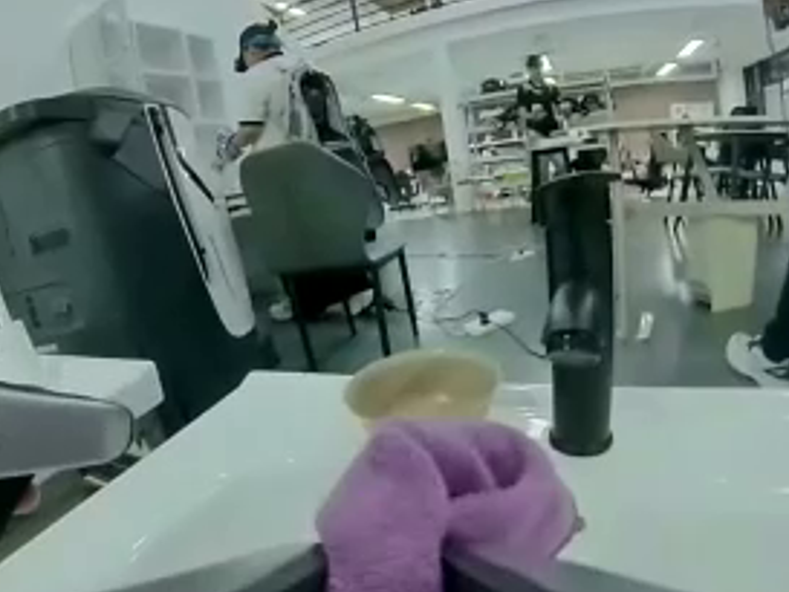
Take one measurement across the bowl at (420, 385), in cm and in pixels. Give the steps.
Physical size ≈ 12.2 cm
Edges: (344, 394), (499, 378)
Size in pixels = √((499 - 344)² + (394 - 378)²) = 156 px
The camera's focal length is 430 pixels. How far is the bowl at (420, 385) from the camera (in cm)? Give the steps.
Depth = focal length · physical size / size in pixels = 430 · 12.2 / 156 = 33.6 cm
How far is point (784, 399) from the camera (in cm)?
25.4
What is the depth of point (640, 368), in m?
1.238
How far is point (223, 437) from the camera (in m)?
0.369
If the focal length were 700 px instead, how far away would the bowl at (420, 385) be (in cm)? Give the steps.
Depth = focal length · physical size / size in pixels = 700 · 12.2 / 156 = 54.7 cm
